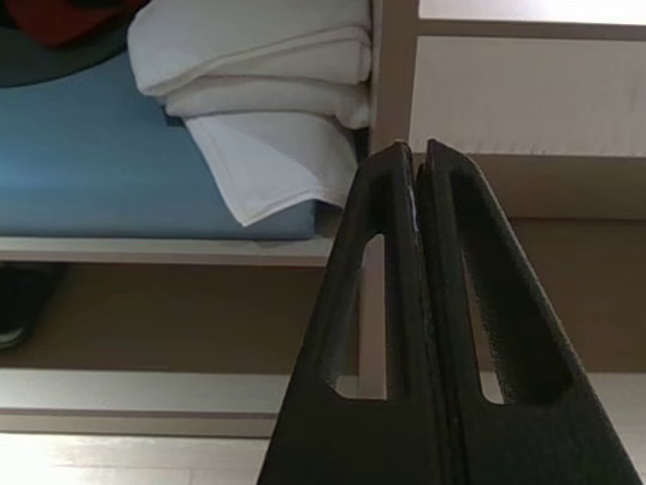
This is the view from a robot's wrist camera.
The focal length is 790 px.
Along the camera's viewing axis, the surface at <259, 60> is 950 mm out.
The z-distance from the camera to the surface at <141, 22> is 1002 mm.
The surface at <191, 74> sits 946 mm from the camera.
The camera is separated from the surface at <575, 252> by 1543 mm.
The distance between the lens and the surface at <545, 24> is 749 mm.
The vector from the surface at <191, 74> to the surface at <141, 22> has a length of 122 mm.
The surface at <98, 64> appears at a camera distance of 1112 mm.
